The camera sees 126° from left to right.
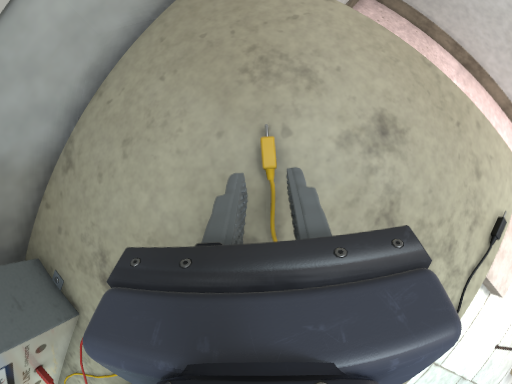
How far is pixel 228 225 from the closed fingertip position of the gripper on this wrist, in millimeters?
62

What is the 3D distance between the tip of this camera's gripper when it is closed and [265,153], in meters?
0.05

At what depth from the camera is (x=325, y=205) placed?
214mm

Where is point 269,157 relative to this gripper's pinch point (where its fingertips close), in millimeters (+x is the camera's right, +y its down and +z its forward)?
(5, -24, 44)

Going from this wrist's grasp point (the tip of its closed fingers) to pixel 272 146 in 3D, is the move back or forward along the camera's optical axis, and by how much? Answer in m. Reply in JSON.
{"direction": "forward", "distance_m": 0.044}

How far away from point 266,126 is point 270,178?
5.0 centimetres

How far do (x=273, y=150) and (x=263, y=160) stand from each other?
0.042 ft

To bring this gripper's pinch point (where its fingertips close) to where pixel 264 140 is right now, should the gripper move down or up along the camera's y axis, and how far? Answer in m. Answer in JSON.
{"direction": "up", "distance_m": 0.040}

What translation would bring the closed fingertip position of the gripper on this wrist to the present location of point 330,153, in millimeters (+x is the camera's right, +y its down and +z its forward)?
(65, -31, 52)

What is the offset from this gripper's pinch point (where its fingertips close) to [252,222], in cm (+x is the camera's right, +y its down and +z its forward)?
(-1.1, 3.5, 5.6)

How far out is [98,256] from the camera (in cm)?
23.5

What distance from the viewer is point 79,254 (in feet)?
0.78

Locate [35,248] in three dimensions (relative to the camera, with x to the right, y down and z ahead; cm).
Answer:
(-35.7, 9.1, 24.9)

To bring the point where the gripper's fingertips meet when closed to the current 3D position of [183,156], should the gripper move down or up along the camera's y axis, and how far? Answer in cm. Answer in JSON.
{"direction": "up", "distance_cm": 3.0}

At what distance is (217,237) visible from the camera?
102mm

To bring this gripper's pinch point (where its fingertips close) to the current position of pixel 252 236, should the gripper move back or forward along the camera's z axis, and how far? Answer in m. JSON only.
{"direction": "forward", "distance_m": 0.055}

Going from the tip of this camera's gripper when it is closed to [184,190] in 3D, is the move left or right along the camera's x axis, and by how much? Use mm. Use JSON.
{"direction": "left", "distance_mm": 79}

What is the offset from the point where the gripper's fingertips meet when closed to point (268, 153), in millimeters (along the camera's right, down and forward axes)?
(4, -28, 45)

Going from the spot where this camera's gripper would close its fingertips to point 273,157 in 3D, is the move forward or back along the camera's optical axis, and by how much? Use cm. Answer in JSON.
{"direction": "forward", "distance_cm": 4.4}
